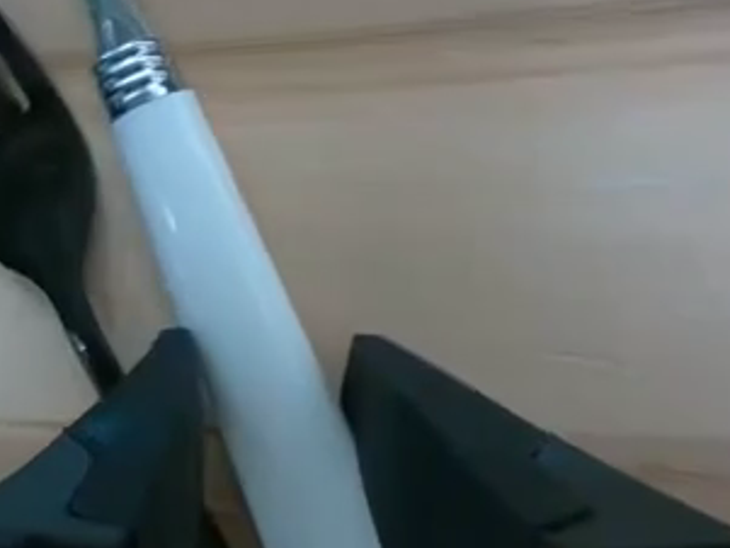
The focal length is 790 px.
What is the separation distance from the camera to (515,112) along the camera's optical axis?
0.105 meters

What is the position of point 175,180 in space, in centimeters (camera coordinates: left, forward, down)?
(2.6, 10.3, -1.3)

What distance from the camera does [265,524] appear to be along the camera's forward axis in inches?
3.99

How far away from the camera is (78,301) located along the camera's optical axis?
104 mm

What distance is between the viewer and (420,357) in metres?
0.101

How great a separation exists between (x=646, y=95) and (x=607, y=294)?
2.5cm

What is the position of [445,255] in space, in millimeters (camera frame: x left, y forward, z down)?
(-10, 107, -3)

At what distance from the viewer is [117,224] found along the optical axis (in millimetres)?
106

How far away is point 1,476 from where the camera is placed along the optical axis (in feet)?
0.366

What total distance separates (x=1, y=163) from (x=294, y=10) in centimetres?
4.7

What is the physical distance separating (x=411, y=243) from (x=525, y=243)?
0.014 metres

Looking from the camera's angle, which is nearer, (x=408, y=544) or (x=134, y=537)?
(x=134, y=537)

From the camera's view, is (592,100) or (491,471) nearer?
(491,471)

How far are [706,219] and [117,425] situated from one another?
0.247 feet

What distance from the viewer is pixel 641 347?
0.107 metres

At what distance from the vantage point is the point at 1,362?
11.0cm

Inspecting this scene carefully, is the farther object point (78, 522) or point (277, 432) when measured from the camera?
point (277, 432)

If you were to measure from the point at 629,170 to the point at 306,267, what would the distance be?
0.042 meters

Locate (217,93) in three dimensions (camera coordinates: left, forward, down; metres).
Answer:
(0.021, 0.106, -0.025)

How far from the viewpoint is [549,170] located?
10.5 cm

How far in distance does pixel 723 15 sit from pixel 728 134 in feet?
0.047
